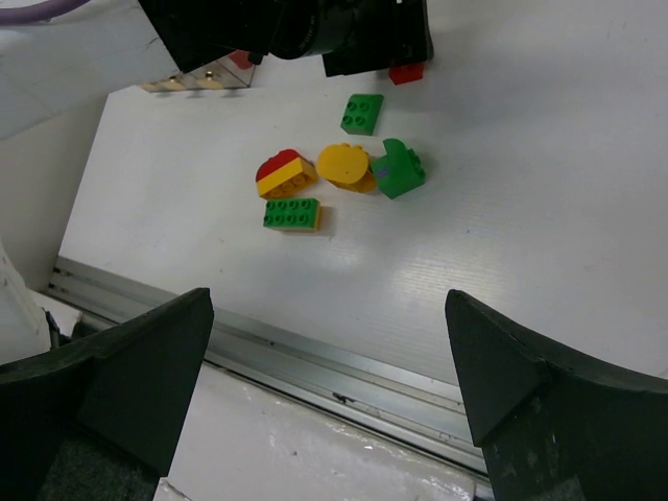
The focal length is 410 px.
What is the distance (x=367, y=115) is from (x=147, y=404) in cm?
38.4

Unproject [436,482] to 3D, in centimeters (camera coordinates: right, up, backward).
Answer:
(7.8, -19.6, -33.8)

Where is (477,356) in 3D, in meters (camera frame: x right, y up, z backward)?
(0.038, -0.031, -0.115)

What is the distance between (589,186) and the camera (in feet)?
1.091

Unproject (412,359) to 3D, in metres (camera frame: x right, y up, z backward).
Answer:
(0.064, -0.103, -0.375)

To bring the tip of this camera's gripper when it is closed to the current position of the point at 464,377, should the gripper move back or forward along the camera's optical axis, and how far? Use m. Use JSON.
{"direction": "back", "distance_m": 0.023}

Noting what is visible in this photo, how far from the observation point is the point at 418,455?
0.353 metres

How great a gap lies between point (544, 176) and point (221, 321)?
387 millimetres

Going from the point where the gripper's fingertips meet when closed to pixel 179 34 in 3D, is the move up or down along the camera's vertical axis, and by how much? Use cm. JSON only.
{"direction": "up", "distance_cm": 14.0}

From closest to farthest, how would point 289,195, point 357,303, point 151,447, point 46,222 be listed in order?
point 151,447
point 357,303
point 289,195
point 46,222

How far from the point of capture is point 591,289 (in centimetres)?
31.7

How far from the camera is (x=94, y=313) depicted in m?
0.641

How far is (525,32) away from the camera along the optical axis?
0.386 meters

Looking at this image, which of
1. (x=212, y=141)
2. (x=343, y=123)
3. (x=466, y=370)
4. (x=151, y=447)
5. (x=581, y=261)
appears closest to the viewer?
(x=151, y=447)

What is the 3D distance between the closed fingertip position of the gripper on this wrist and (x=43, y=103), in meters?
0.213

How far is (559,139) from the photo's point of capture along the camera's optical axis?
35.1 centimetres

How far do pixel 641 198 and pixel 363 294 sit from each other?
0.811 ft

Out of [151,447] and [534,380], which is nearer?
[534,380]

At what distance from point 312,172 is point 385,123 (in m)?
0.097

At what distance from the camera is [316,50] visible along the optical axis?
28.7 centimetres

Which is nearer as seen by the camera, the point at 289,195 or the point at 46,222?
the point at 289,195

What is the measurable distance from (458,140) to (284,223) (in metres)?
0.198

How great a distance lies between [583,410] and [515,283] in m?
0.301

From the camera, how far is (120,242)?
2.072 feet

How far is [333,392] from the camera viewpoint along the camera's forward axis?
1.365ft

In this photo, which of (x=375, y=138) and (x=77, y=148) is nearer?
(x=375, y=138)

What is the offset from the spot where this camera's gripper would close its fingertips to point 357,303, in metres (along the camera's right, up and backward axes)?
(0.020, -0.037, -0.265)
